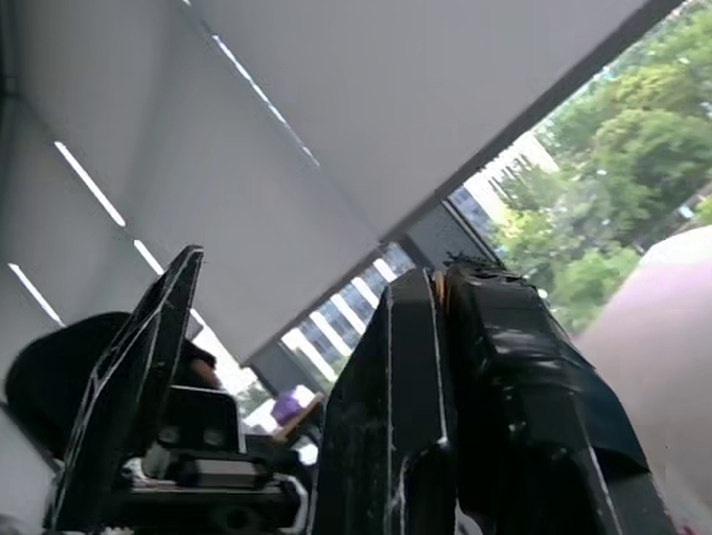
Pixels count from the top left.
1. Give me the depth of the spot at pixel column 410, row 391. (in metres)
The estimated depth of the spot at pixel column 410, row 391 from the camera is 0.062 meters.
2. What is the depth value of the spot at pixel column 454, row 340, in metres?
From the lens, the spot at pixel column 454, row 340 is about 0.075 meters away.
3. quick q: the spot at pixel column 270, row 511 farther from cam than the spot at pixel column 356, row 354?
yes
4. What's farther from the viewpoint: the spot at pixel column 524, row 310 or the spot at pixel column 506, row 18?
Between the spot at pixel column 506, row 18 and the spot at pixel column 524, row 310, the one that lies farther from the camera is the spot at pixel column 506, row 18.
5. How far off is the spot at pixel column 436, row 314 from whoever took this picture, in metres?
The estimated depth of the spot at pixel column 436, row 314 from the camera is 0.078 meters.
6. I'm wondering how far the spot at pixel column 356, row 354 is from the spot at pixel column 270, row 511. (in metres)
A string stretched from the spot at pixel column 270, row 511 to the spot at pixel column 356, row 354 would measure 0.132 meters.
